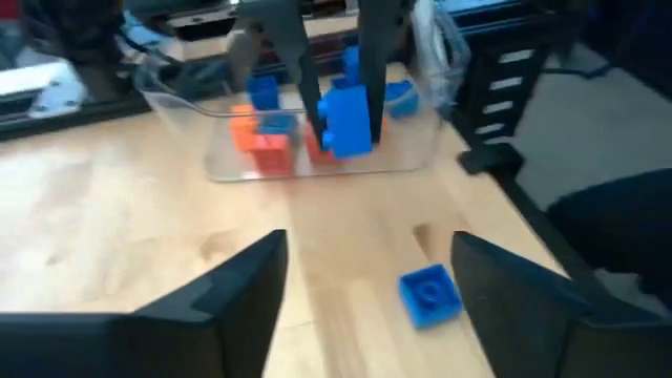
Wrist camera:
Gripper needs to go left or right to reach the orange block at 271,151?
Left.
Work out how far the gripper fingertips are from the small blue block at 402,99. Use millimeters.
299 millimeters.
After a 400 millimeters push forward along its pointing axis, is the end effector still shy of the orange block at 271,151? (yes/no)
No.
